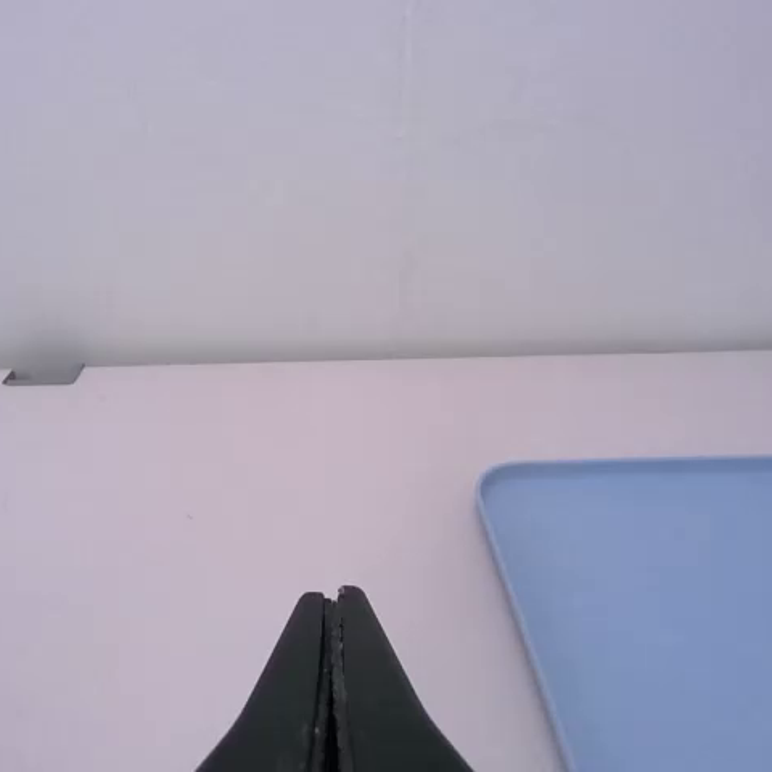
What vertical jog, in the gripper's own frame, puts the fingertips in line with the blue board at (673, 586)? Down: 17.3 centimeters
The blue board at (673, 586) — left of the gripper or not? No
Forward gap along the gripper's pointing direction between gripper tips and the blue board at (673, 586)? 19.4 centimeters
